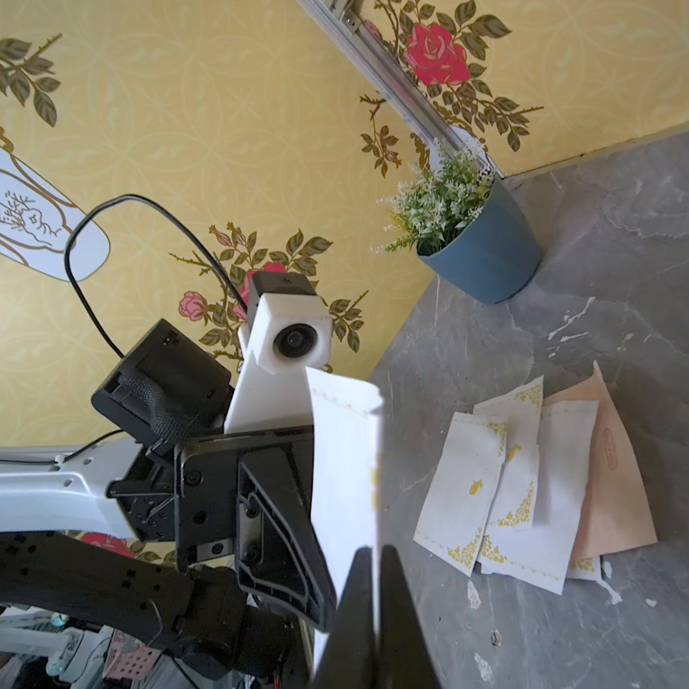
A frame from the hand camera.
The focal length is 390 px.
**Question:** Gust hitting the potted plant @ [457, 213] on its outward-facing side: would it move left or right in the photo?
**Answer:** left

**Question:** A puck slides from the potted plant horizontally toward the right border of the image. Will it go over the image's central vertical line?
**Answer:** no

